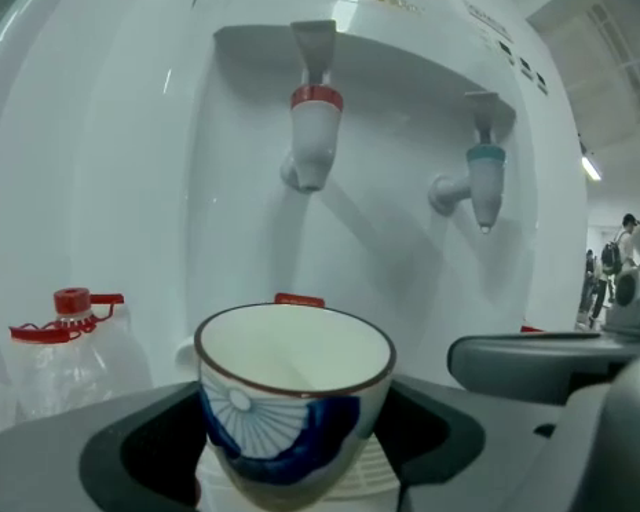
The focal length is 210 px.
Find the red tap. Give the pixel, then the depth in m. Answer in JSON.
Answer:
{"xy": [315, 131], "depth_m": 0.080}

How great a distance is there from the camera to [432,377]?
0.157 metres

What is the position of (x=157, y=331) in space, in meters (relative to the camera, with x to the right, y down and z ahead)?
(-0.114, 0.052, 0.114)

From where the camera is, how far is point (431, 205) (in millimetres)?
148

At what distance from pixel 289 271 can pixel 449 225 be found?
126 mm

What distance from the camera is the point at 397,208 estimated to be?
0.143m

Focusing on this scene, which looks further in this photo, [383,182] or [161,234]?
[383,182]

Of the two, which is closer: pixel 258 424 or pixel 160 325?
pixel 258 424

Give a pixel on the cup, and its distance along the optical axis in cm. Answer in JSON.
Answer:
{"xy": [292, 398], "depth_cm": 6.1}

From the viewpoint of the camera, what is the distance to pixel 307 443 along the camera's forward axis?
0.212 ft

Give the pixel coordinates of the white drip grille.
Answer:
(368, 468)

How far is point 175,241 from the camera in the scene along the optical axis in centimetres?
11.5

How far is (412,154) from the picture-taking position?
5.65 inches

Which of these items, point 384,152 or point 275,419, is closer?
point 275,419

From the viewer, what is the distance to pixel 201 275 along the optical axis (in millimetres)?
119

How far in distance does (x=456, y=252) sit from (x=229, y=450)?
0.198 meters

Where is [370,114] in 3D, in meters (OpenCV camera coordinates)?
(0.038, -0.101, 0.137)

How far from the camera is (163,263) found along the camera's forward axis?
114mm

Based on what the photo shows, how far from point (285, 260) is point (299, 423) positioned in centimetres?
9.0
